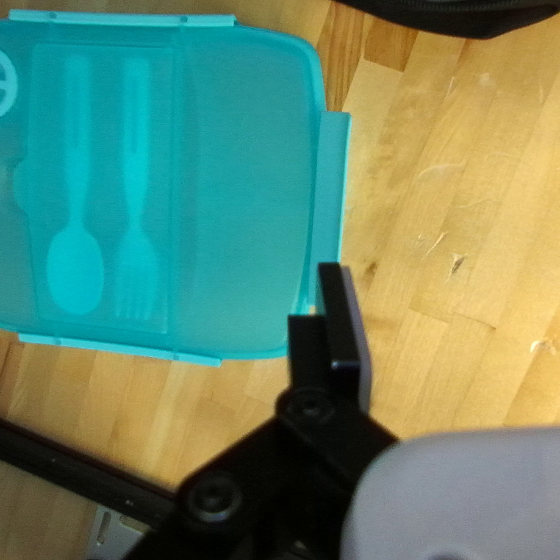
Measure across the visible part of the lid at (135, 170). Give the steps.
True span ~ 17.9 cm
Edges: (131, 352), (140, 15)
Apparent span = sqrt((140 - 131)**2 + (352 - 15)**2) = 337 px
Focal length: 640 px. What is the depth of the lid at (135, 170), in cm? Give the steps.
Distance = focal length * true span / apparent span = 640 * 17.9 / 337 = 34.0 cm
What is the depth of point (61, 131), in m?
0.338
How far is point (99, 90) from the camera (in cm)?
32.9
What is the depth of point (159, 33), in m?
0.317
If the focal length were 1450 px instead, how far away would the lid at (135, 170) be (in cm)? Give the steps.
Distance = focal length * true span / apparent span = 1450 * 17.9 / 337 = 77.0 cm
